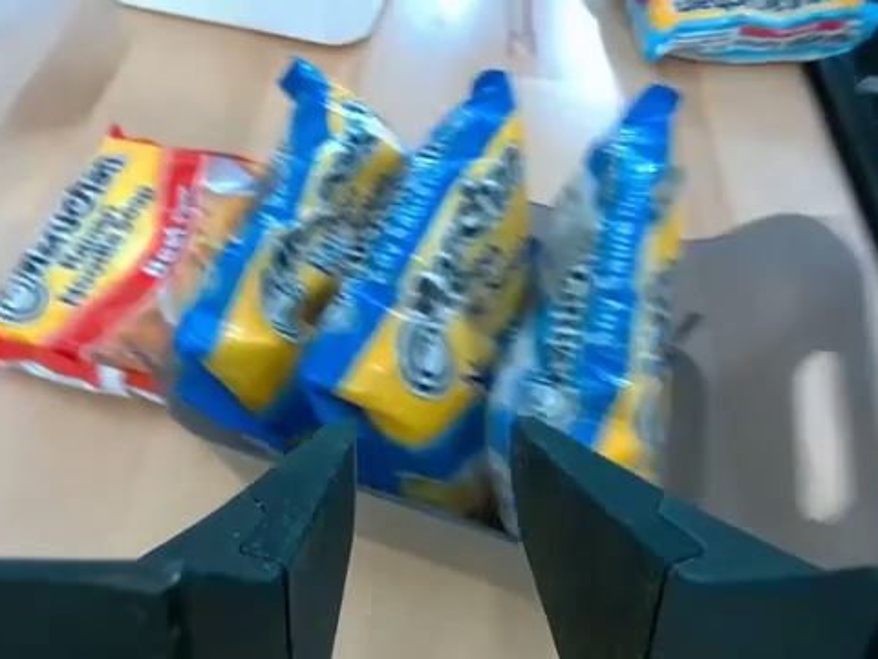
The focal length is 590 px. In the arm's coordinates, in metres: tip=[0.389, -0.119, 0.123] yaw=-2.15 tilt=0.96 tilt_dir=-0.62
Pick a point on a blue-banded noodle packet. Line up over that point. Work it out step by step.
Blue-banded noodle packet: pixel (401, 354)
Going straight down, the gripper lands at: (386, 587)
Gap right in the image ≈ -0.003 m
Gap up in the image ≈ 0.034 m
Image right, in the arm's axes = (cos(yaw), sin(yaw)) = (cos(-2.15), sin(-2.15)) = (-0.547, -0.837)
Image up, in the arm's axes = (-sin(yaw), cos(yaw)) = (0.837, -0.547)
Move = gap right × image right + gap up × image up = -0.003 × (-0.547, -0.837) + 0.034 × (0.837, -0.547) = (0.030, -0.016) m
Target = tip + move = (0.389, -0.119) + (0.030, -0.016) = (0.419, -0.135) m
Length of the move = √(0.030² + (-0.016)²) = 0.034 m
Lined up already (within 0.02 m)? 0.034 ≥ 0.02, so no
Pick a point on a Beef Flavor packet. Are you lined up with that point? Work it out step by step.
Beef Flavor packet: pixel (75, 321)
Going straight down, the gripper lands at: (386, 587)
Gap right in the image ≈ -0.123 m
Gap up in the image ≈ 0.090 m
Image right, in the arm's axes = (cos(yaw), sin(yaw)) = (cos(-2.15), sin(-2.15)) = (-0.547, -0.837)
Image up, in the arm's axes = (-sin(yaw), cos(yaw)) = (0.837, -0.547)
Move = gap right × image right + gap up × image up = -0.123 × (-0.547, -0.837) + 0.090 × (0.837, -0.547) = (0.143, 0.054) m
Target = tip + move = (0.389, -0.119) + (0.143, 0.054) = (0.532, -0.065) m
Length of the move = √(0.143² + 0.054²) = 0.153 m
Lined up (within 0.02 m)? 0.153 ≥ 0.02, so no
